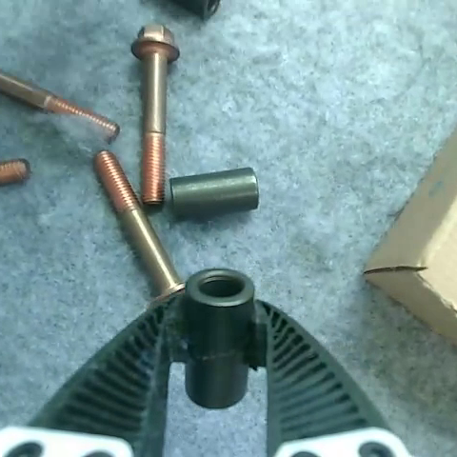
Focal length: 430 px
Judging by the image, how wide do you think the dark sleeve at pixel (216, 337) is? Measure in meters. Approx. 0.019 meters.
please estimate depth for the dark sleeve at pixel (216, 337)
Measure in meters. Approx. 0.107 meters.
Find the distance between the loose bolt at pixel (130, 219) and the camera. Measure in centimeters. Approx. 17.3 centimeters.
